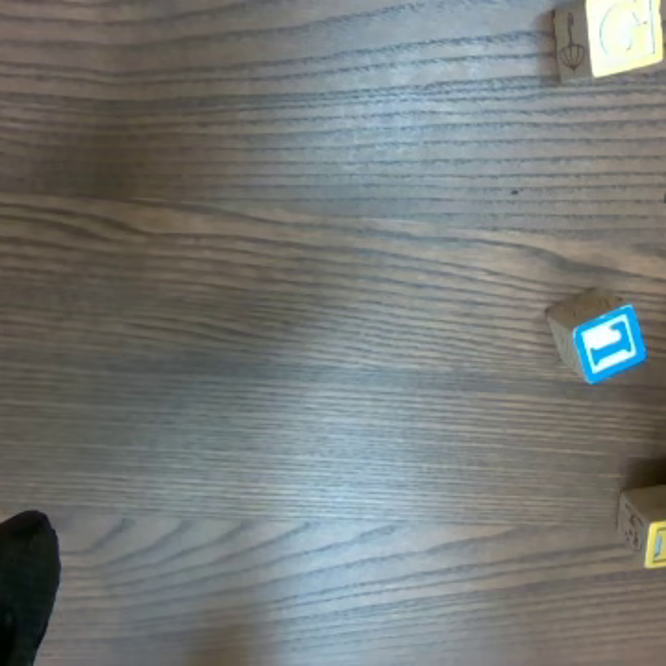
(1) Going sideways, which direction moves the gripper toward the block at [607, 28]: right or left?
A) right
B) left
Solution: A
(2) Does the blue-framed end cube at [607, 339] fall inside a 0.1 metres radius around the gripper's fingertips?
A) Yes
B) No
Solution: B
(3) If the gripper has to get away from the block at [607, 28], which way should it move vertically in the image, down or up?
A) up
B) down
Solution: B
